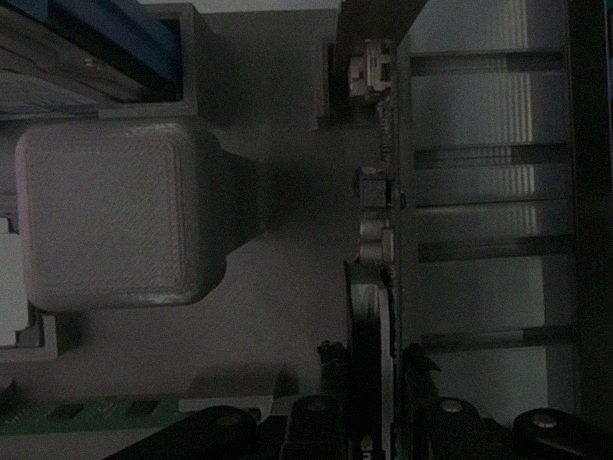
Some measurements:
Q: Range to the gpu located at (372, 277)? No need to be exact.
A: Somewhere near 0.14 m.
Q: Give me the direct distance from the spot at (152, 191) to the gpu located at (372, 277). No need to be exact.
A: My estimate is 0.08 m.
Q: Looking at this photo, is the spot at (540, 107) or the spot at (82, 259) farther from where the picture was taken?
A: The spot at (540, 107) is more distant.
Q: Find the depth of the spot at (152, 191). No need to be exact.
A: Depth: 0.08 m.
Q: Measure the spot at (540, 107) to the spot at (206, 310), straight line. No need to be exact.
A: Best guess: 0.16 m.
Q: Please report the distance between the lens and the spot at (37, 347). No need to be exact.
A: The spot at (37, 347) sits about 0.22 m away.
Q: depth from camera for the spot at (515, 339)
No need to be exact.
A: Roughly 0.23 m from the viewpoint.
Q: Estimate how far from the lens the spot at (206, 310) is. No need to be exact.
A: Looks like 0.22 m.
